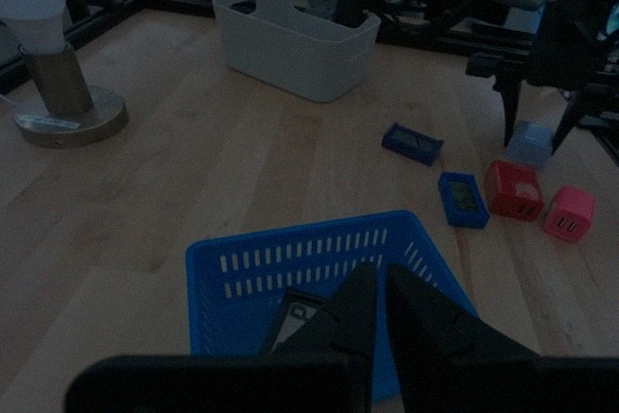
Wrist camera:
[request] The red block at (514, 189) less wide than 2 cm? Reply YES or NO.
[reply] NO
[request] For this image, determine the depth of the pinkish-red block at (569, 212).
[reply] 33.2 cm
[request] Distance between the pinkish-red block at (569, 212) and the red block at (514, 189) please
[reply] 5.0 cm
